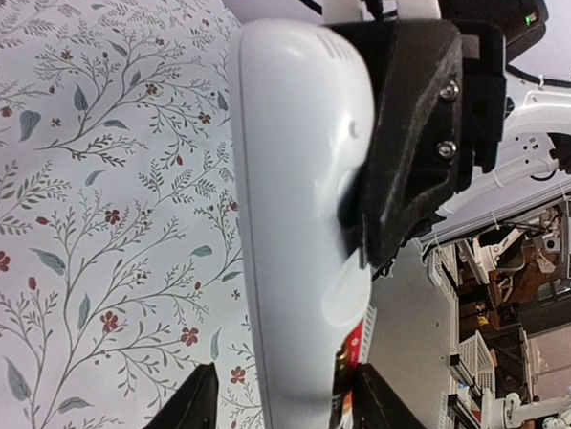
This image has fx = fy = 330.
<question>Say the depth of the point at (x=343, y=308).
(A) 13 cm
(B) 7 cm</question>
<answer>(B) 7 cm</answer>
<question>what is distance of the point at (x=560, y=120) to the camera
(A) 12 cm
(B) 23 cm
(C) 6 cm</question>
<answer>(B) 23 cm</answer>
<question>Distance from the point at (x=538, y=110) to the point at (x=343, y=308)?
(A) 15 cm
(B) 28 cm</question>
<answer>(B) 28 cm</answer>
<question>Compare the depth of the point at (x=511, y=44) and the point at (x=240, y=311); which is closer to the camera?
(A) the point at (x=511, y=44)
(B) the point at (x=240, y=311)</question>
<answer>(A) the point at (x=511, y=44)</answer>
